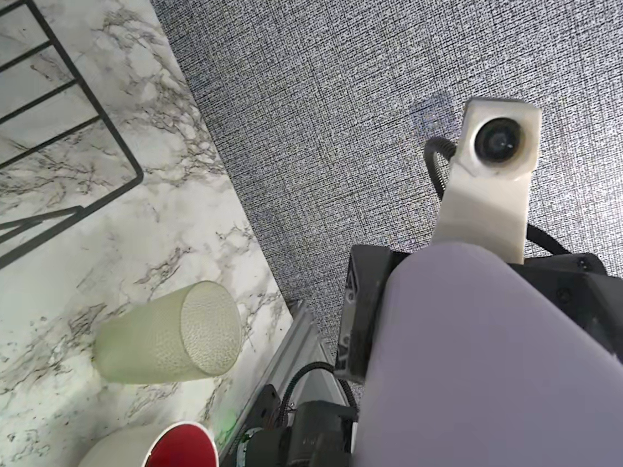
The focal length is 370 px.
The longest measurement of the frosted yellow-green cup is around 131 mm.
